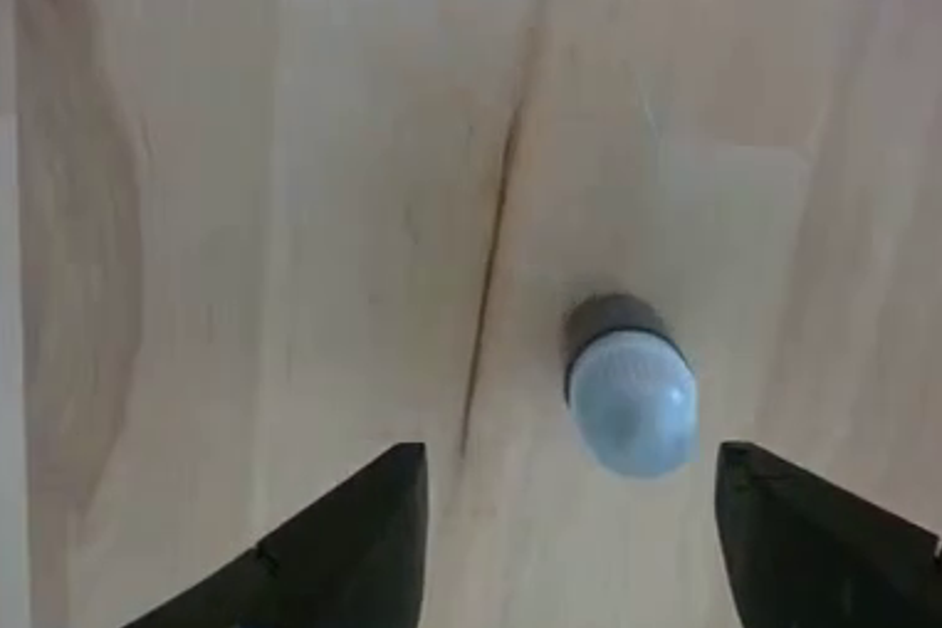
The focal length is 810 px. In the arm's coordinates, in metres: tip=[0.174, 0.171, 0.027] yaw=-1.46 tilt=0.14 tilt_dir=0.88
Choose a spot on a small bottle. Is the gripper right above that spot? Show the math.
Small bottle: pixel (629, 377)
Going straight down, the gripper lands at: (591, 406)
Error right in the picture ≈ 0.005 m
Error up in the picture ≈ 0.017 m
Picture right, in the arm's axes = (cos(yaw), sin(yaw)) = (cos(-1.46), sin(-1.46)) = (0.111, -0.994)
Picture up, in the arm's axes = (-sin(yaw), cos(yaw)) = (0.994, 0.111)
Move = error right · picture right + error up · picture up = 0.005 · (0.111, -0.994) + 0.017 · (0.994, 0.111) = (0.017, -0.003) m
New position = tip + move = (0.174, 0.171) + (0.017, -0.003) = (0.191, 0.168) m
Length of the move = √(0.017² + (-0.003)²) = 0.017 m
Lined up (within 0.02 m)? 0.017 < 0.02, so yes
